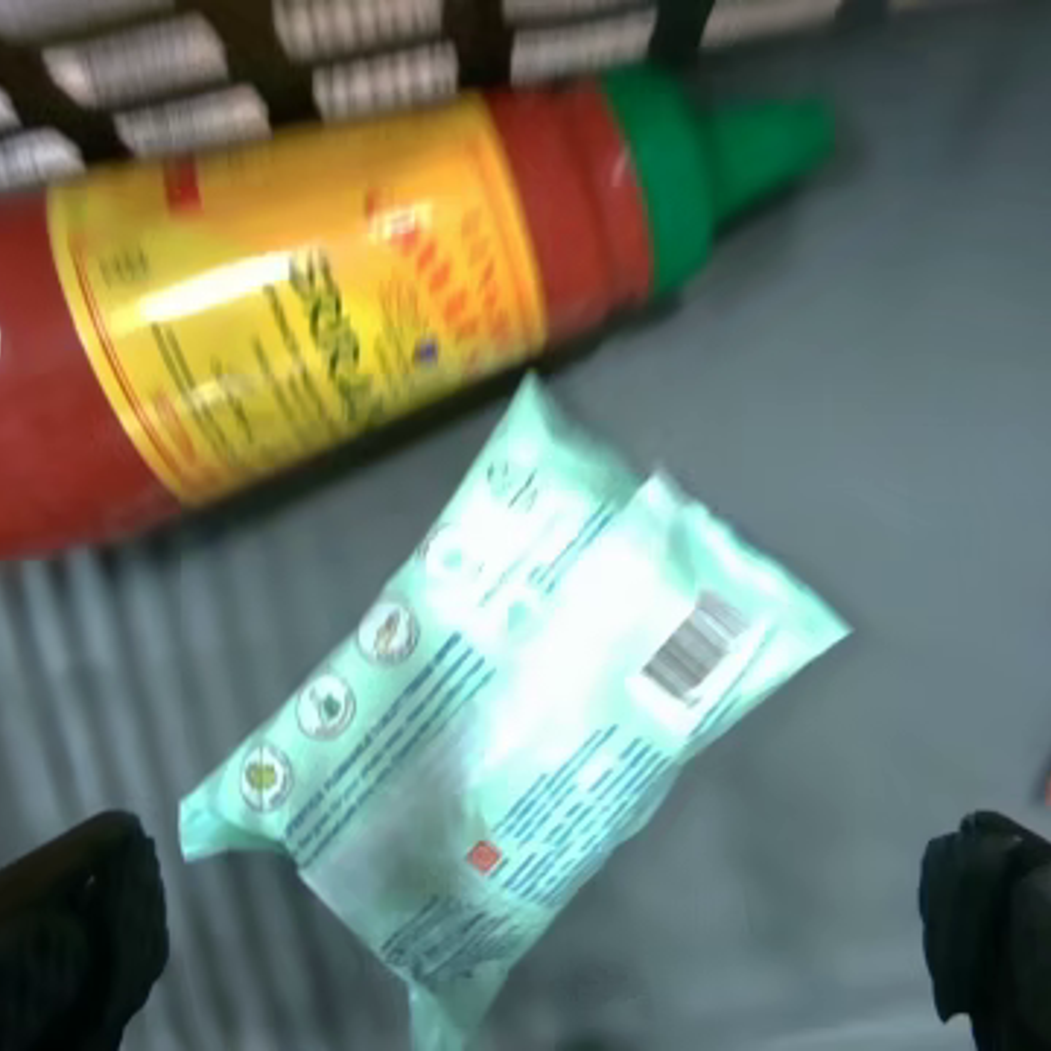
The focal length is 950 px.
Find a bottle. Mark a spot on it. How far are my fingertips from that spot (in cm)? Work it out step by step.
Where the fingertips would meet: pixel (548, 863), depth ≈ 9.5 cm
Bottle: pixel (103, 348), depth ≈ 14.5 cm
Forward = object depth − fingertip depth = 14.5 − 9.5 = 5.0 cm
Right of the fingertips ≈ -6.9 cm
Down from the fingertips ≈ -6.1 cm
Distance = √(forward² + right² + down²) = √(5.0² + (-6.9)² + (-6.1)²) = 10.5 cm
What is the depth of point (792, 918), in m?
0.219
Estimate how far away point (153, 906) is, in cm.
9.6
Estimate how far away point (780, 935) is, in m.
0.219
